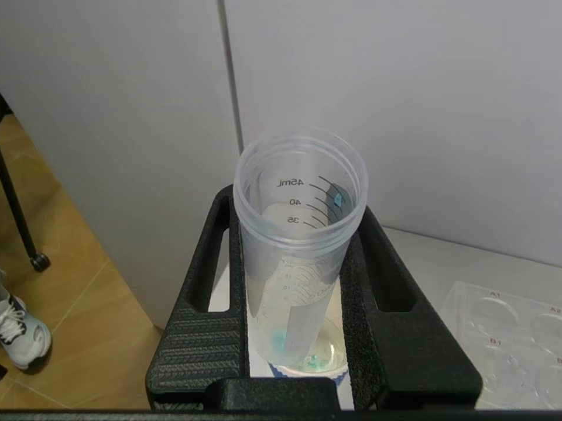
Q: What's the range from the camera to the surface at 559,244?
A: About 360mm.
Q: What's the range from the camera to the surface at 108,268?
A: About 1302mm.
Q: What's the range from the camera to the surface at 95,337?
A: About 1136mm.
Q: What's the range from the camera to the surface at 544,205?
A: About 334mm.
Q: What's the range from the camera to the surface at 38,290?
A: About 1254mm.
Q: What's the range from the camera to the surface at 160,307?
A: About 1001mm.
